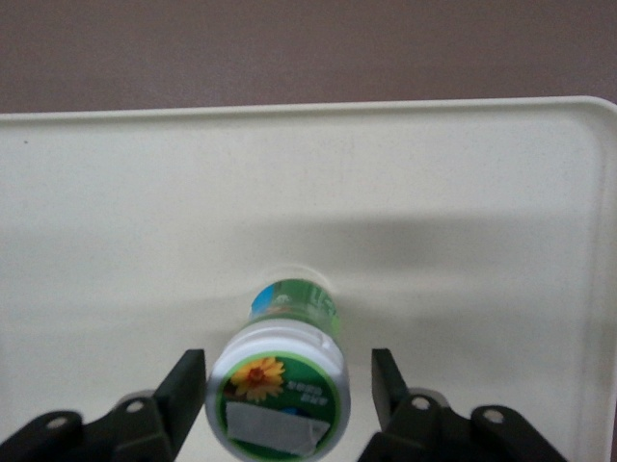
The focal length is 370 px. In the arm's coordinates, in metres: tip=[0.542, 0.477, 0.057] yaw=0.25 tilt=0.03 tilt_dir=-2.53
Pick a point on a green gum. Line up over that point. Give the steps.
Green gum: pixel (280, 385)
Going straight down, the gripper lands at: (289, 358)
Error right in the image ≈ -0.001 m
Error up in the image ≈ 0.002 m
Image right, in the arm's axes = (cos(yaw), sin(yaw)) = (cos(0.25), sin(0.25)) = (0.969, 0.247)
Image up, in the arm's axes = (-sin(yaw), cos(yaw)) = (-0.247, 0.969)
Move = error right × image right + error up × image up = -0.001 × (0.969, 0.247) + 0.002 × (-0.247, 0.969) = (-0.001, 0.002) m
New position = tip + move = (0.542, 0.477) + (-0.001, 0.002) = (0.541, 0.479) m
Length of the move = √((-0.001)² + 0.002²) = 0.002 m
Lined up before the move (within 0.02 m)? 0.002 < 0.02, so yes
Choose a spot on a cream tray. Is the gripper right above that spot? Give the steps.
Cream tray: pixel (463, 192)
Going straight down, the gripper lands at: (289, 358)
Error right in the image ≈ 0.092 m
Error up in the image ≈ 0.066 m
Image right, in the arm's axes = (cos(yaw), sin(yaw)) = (cos(0.25), sin(0.25)) = (0.969, 0.247)
Image up, in the arm's axes = (-sin(yaw), cos(yaw)) = (-0.247, 0.969)
Move = error right × image right + error up × image up = 0.092 × (0.969, 0.247) + 0.066 × (-0.247, 0.969) = (0.073, 0.087) m
New position = tip + move = (0.542, 0.477) + (0.073, 0.087) = (0.615, 0.564) m
Length of the move = √(0.073² + 0.087²) = 0.114 m
Lined up (within 0.02 m)? 0.114 ≥ 0.02, so no
